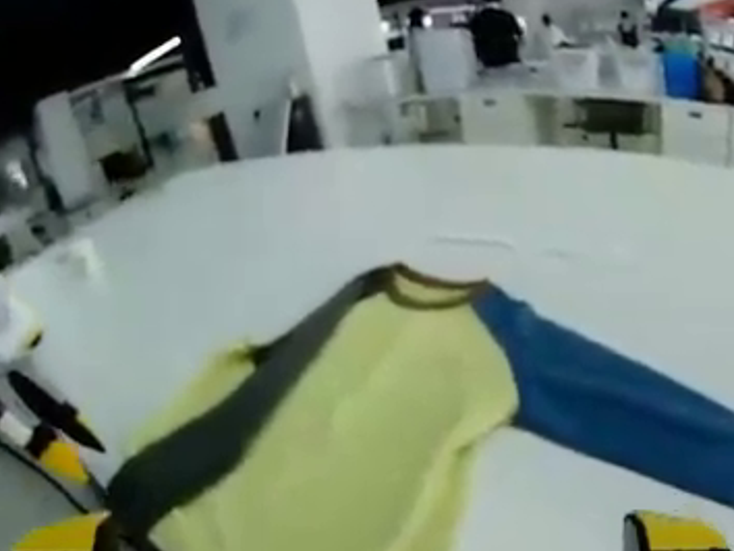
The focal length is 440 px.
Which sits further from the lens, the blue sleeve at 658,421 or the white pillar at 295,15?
the white pillar
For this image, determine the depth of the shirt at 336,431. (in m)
about 0.38 m
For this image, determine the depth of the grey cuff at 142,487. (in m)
about 0.34 m
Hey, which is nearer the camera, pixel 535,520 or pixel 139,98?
pixel 535,520
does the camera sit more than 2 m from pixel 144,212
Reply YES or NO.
NO
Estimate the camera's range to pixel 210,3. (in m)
about 2.94 m
